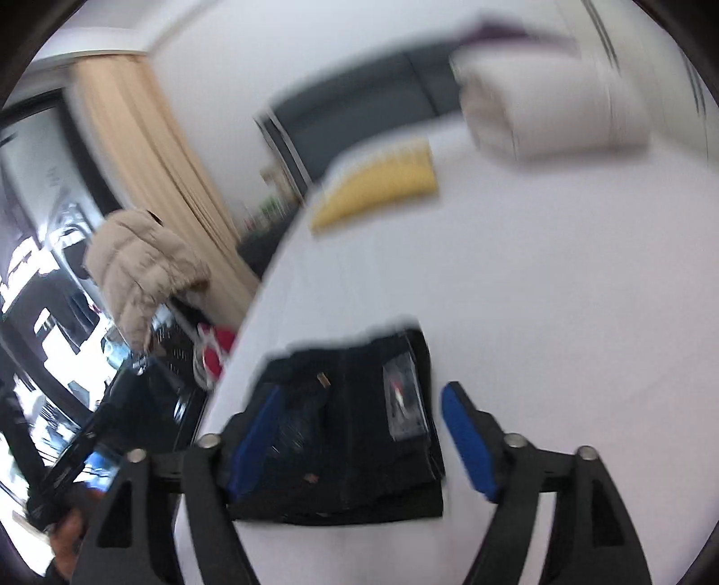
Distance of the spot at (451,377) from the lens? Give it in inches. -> 11.2in.
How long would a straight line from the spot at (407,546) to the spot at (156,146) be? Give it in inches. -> 78.0in.
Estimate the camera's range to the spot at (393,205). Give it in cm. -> 75.9cm.
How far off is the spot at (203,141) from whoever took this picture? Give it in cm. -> 145.8cm.
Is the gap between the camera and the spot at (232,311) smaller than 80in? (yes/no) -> Yes.
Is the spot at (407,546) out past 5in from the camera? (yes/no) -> Yes.
